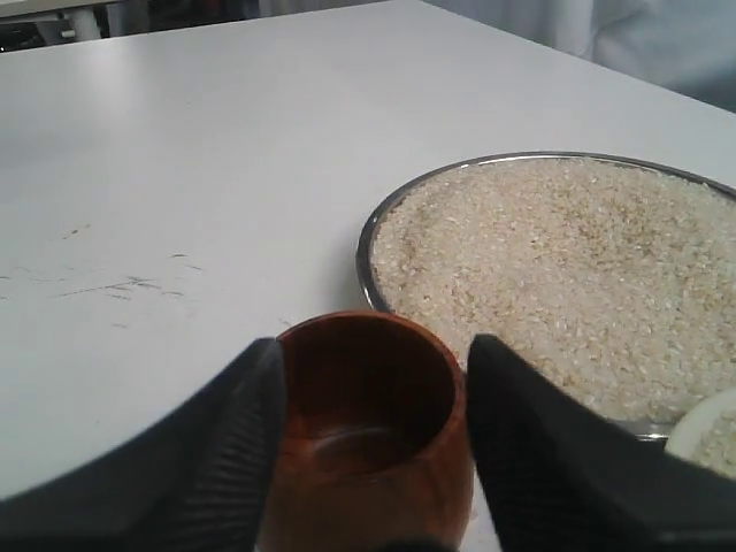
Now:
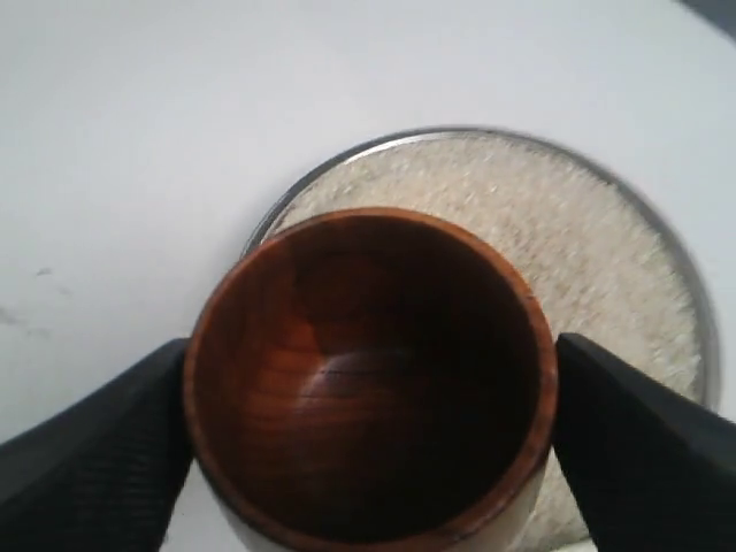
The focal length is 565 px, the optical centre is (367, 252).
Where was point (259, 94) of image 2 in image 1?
[361, 155]
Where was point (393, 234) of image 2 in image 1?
moved
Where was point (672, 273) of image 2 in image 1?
out of view
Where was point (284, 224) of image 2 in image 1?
[403, 206]
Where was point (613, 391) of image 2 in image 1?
on the gripper
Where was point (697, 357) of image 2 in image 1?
out of view
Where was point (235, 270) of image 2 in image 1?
moved
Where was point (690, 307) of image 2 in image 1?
out of view
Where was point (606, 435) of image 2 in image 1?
on the gripper
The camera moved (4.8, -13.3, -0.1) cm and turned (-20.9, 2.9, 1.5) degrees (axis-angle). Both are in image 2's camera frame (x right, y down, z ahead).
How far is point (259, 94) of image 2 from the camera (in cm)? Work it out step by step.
Same point in image 1: (361, 155)
Lens distortion: small
Without the rotation = (361, 155) rotated by (20.9, -2.9, -1.5) degrees = (323, -83)
Parallax in y = -83 - 94 = -177 px
Pixels from centre = -83 - 252 = -335 px
Depth = (focal length * move down - pixels from centre * move ahead) / parallax = (565 * (-13.3) - (-335) * (-0.1)) / (-177) = (-7514.5 - 33.5) / (-177) = -7548 / (-177) = 42.6 cm
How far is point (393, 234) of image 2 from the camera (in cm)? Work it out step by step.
Same point in image 1: it moved, so can't triangulate
Depth ~ 12.6 cm
